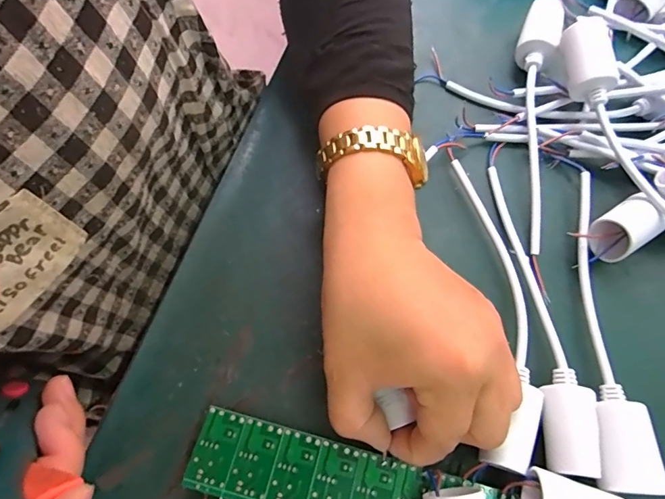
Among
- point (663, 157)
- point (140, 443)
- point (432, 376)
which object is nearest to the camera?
point (432, 376)

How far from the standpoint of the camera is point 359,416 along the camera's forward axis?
0.195m

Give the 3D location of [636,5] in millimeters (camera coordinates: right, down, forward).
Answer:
(223, -177, 325)

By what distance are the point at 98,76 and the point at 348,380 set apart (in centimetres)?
15.2

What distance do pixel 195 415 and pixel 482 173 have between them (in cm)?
22.8

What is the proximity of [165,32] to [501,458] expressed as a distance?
23.9cm

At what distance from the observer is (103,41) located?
155 millimetres

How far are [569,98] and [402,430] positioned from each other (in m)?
0.241

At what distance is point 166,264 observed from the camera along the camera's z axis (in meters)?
0.282

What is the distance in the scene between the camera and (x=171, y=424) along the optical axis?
0.755 feet

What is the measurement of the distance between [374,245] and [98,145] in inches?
4.57

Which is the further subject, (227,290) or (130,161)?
(227,290)

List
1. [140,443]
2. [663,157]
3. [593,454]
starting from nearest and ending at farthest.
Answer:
[593,454] → [140,443] → [663,157]

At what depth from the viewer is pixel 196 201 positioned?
28.9cm

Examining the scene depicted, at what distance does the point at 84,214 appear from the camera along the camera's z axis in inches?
7.14

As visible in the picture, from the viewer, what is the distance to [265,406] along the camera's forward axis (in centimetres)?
23.3

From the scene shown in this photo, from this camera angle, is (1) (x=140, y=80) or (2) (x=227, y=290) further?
(2) (x=227, y=290)

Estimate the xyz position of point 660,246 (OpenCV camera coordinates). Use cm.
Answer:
(21.0, -0.1, 27.8)

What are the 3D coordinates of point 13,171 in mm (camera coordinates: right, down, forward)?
(-108, -26, 151)

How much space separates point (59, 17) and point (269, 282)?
0.155 m

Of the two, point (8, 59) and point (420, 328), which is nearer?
point (8, 59)

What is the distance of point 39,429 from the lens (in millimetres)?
193

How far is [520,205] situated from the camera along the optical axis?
11.02 inches
